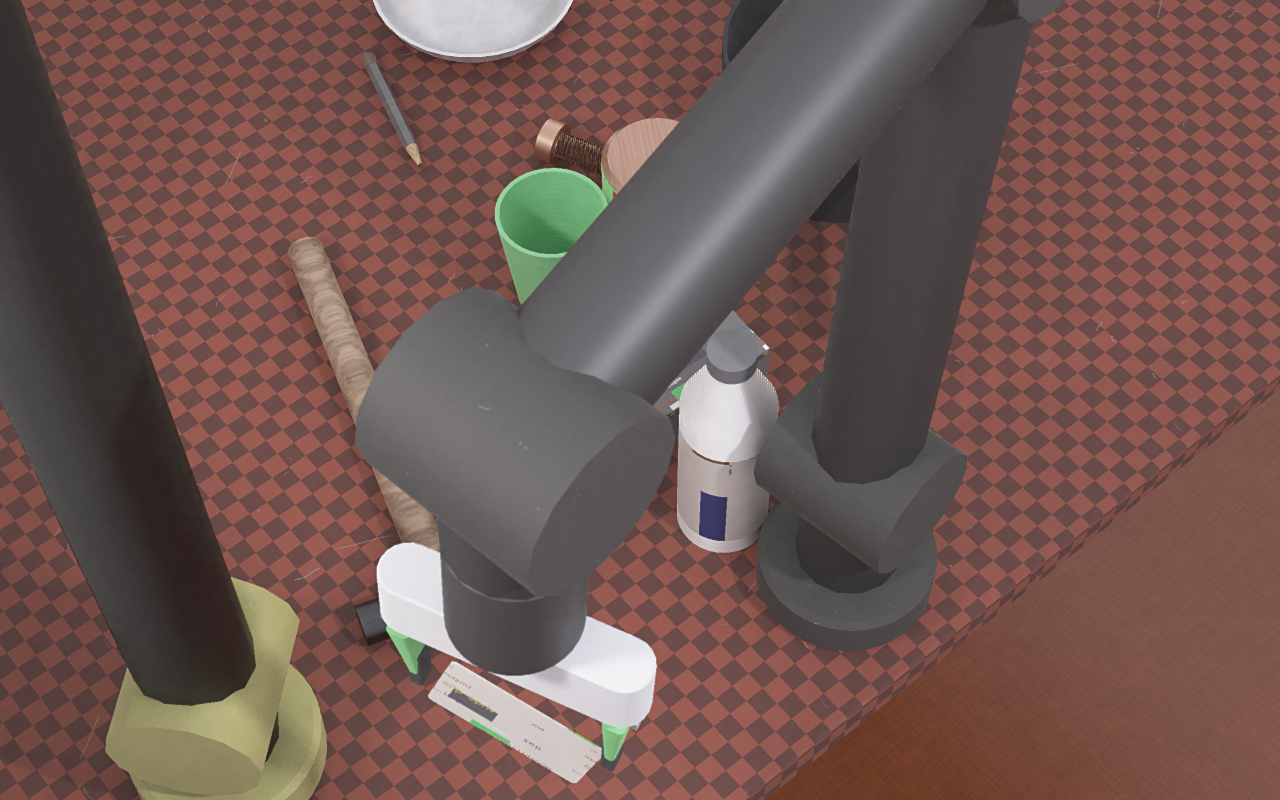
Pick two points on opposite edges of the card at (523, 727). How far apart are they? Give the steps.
Real size ≈ 8.5 cm
Opposite edges: (440, 679), (590, 767)
Size in the image = √((590 - 440)² + (767 - 679)²) = 174 px
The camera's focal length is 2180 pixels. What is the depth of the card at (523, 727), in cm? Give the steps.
Depth = focal length × real size / size in the image = 2180 × 8.5 / 174 = 106.5 cm
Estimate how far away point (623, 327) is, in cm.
84.0
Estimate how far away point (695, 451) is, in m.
1.313
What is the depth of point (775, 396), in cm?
130.7
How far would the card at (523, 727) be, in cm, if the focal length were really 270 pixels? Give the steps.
Depth = focal length × real size / size in the image = 270 × 8.5 / 174 = 13.2 cm
